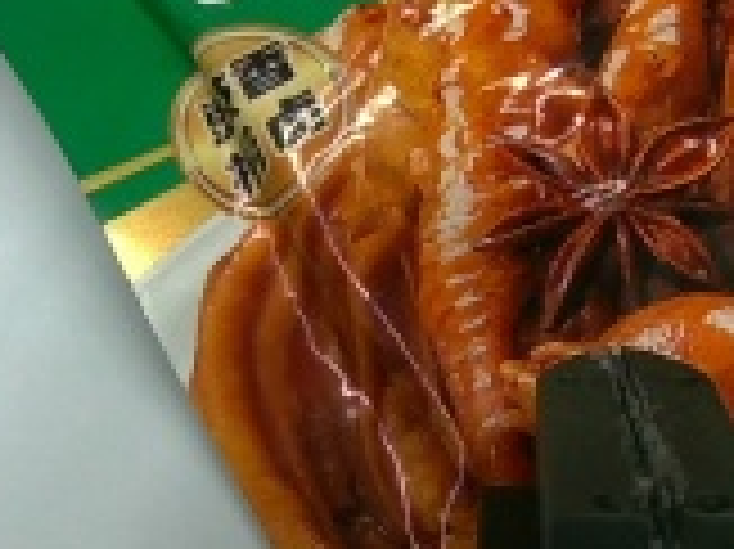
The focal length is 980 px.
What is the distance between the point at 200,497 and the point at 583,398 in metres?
0.053

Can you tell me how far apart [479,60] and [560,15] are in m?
0.013

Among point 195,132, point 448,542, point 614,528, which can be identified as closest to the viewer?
point 614,528

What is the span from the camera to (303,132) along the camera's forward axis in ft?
0.418

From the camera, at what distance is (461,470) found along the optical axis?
110mm

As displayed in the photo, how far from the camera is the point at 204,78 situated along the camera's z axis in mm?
133

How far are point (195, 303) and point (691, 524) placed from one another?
7.1cm

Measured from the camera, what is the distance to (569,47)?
0.126 metres

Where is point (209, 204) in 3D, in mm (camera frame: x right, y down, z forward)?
(-19, -8, 126)

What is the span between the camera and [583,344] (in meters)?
0.112

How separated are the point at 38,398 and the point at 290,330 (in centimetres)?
3.4

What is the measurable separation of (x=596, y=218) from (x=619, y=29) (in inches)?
1.08

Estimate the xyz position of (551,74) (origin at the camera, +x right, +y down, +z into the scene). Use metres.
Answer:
(0.024, -0.025, 0.125)

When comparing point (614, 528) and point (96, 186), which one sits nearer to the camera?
point (614, 528)

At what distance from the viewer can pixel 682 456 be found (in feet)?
0.251

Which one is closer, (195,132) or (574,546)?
(574,546)

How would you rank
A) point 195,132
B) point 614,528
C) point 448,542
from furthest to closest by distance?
point 195,132, point 448,542, point 614,528

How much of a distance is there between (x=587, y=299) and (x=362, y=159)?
3.3 centimetres

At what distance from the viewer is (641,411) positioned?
0.083 meters

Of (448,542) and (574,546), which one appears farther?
(448,542)

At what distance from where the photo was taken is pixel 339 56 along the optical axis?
131mm

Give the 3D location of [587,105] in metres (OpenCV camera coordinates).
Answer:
(0.028, -0.021, 0.122)

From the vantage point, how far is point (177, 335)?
0.123m
